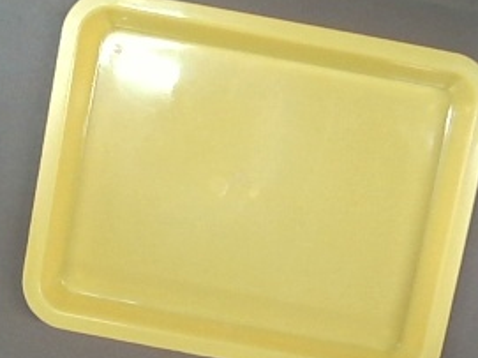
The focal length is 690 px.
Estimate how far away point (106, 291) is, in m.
0.562
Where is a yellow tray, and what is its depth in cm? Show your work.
Pixel: (258, 180)
Edges: (44, 150), (467, 230)
Apparent size = √((467 − 44)² + (230 − 150)²) = 430 px
True size ≈ 33.7 cm
Depth = focal length × true size / apparent size = 690 × 33.7 / 430 = 54.1 cm
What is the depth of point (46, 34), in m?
0.548
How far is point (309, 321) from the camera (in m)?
0.564
